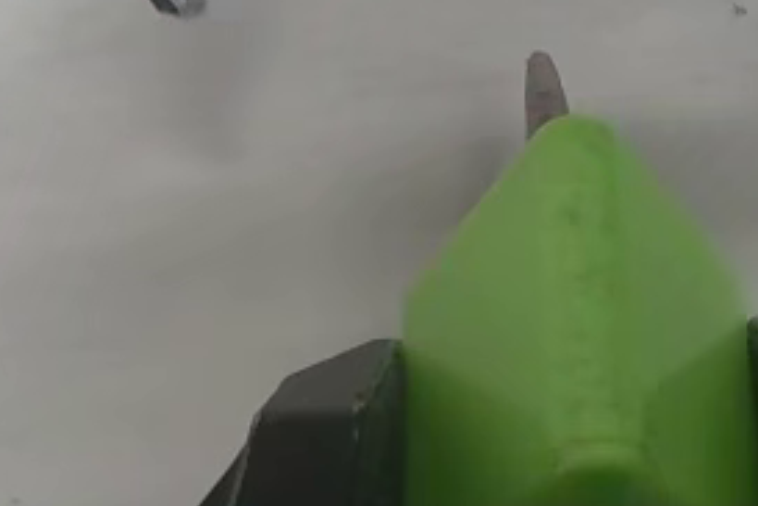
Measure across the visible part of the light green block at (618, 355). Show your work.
Physical size ≈ 2.9 cm
Edge pixels: (406, 362), (744, 352)
Size in the image = √((744 - 406)² + (362 - 352)²) = 338 px
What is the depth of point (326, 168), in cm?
11.9
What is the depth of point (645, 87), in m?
0.125
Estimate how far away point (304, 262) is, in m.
0.112
